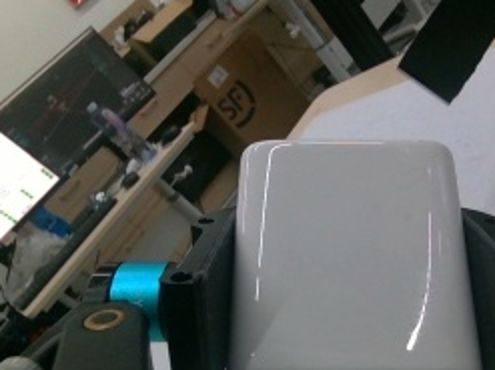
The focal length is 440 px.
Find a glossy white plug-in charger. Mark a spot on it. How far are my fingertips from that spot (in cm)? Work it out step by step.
Where the fingertips would meet: pixel (344, 266), depth ≈ 11.4 cm
Glossy white plug-in charger: pixel (351, 293), depth ≈ 7.3 cm
Ahead = object depth − fingertip depth = 7.3 − 11.4 = -4.1 cm
Right of the fingertips ≈ -0.2 cm
Down from the fingertips ≈ 0.2 cm
Straight-line distance = √(ahead² + right² + down²) = √((-4.1)² + (-0.2)² + 0.2²) = 4.1 cm
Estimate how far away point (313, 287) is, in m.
0.073
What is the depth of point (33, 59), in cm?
250.8
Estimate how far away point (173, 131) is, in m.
1.507
